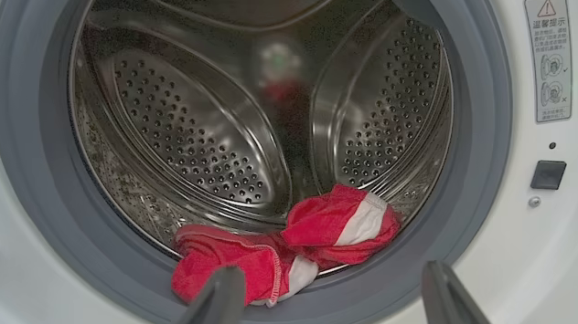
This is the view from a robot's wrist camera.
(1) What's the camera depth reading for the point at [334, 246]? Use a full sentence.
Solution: The z-distance from the camera to the point at [334, 246] is 0.391 meters.
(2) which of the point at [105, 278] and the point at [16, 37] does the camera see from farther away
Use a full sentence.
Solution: Measured from the camera, the farther of the point at [105, 278] and the point at [16, 37] is the point at [105, 278].
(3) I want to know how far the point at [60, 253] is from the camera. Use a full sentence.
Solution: Along the camera's viewing axis, the point at [60, 253] is 0.312 meters out.
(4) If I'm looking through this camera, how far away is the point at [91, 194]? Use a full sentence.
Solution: The distance between the camera and the point at [91, 194] comes out to 0.343 meters.
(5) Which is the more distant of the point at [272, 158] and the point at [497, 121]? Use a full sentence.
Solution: Seen from the camera, of the point at [272, 158] and the point at [497, 121] the further one is the point at [272, 158].
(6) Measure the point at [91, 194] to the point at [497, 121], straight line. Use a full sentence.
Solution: The point at [497, 121] lies at a distance from the point at [91, 194] of about 0.292 meters.
